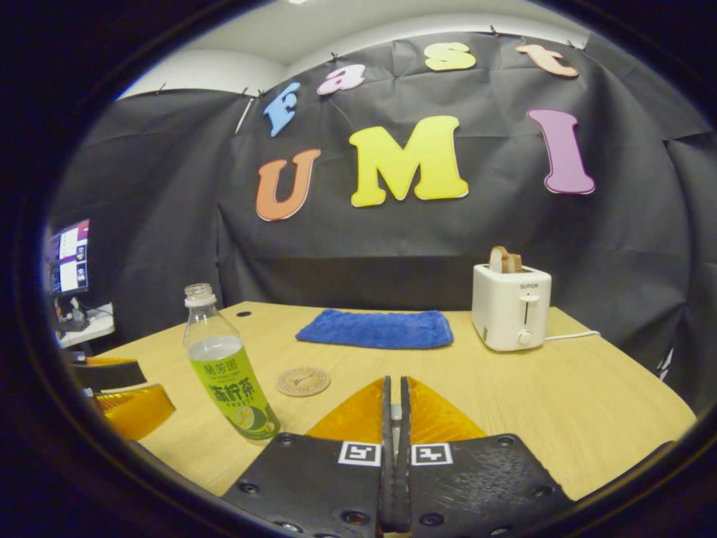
> Find the real distance, not the image one, between the point at (304,122) and the toaster seen at (512,306). Report lengths in cm.
111.0cm
> Find the distance between the coaster seen at (302,381) and the camera. Report lengths in cm.
34.4cm
> Next: the blue cloth seen at (376,329) or the toaster seen at (512,306), which is closer to the camera?
The toaster
